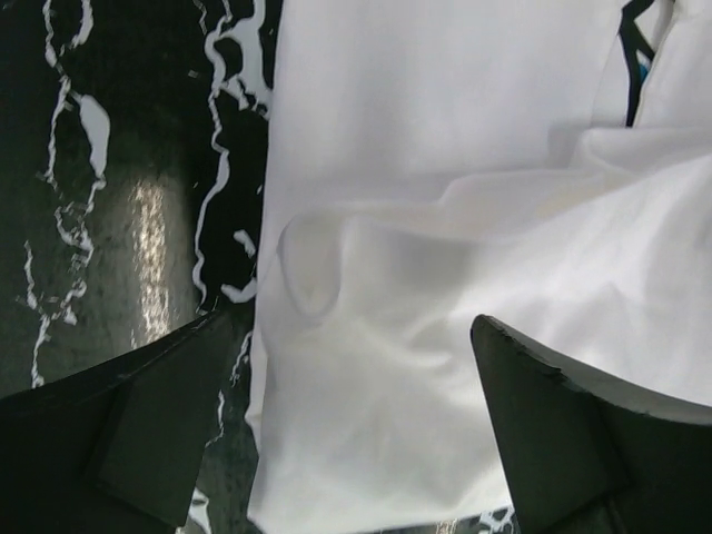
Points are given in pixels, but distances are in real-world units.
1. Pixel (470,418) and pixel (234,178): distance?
5.2 inches
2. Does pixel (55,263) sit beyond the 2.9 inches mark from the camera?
yes
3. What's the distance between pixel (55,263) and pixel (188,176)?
2.3 inches
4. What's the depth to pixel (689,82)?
7.2 inches
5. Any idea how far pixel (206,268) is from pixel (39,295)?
2.4 inches
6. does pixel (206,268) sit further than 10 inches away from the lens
no
